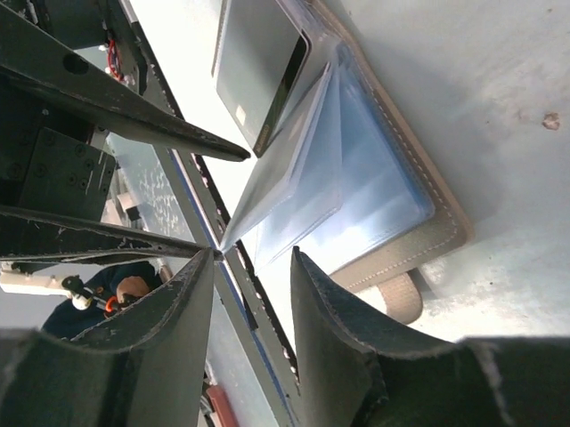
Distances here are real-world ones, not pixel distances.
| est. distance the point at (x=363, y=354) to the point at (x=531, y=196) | 8 centimetres |
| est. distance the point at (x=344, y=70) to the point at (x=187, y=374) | 11 centimetres |
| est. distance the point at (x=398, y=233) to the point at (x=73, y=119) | 16 centimetres |
